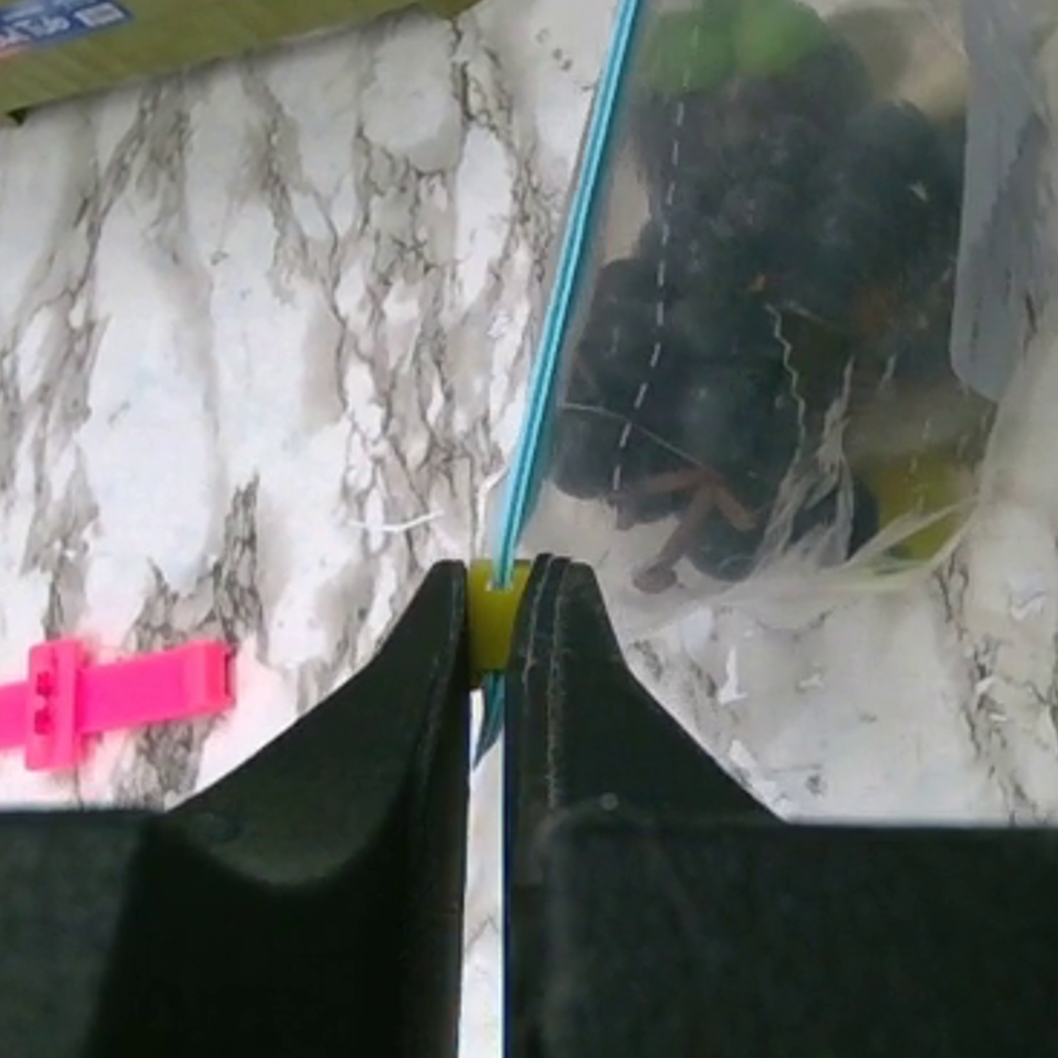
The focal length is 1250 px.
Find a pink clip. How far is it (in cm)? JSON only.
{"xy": [76, 701], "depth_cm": 48.4}
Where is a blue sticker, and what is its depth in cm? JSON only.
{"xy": [50, 18], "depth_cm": 49.7}
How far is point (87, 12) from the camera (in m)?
0.493
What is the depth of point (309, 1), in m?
0.488
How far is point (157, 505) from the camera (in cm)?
50.8
